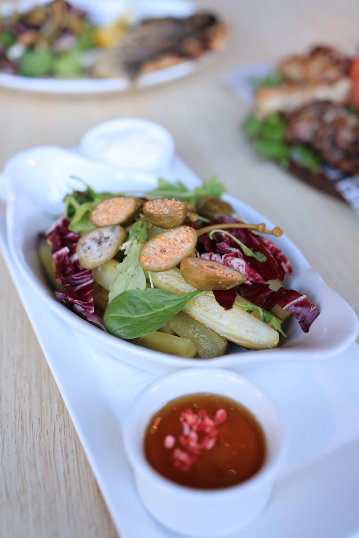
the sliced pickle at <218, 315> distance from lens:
34.0 cm
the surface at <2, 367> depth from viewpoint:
38.2 cm
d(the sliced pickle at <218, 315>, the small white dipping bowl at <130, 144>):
19.7 cm
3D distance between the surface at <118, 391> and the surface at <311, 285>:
10.6 cm
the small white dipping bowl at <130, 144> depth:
49.9 cm
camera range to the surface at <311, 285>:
35.6 cm
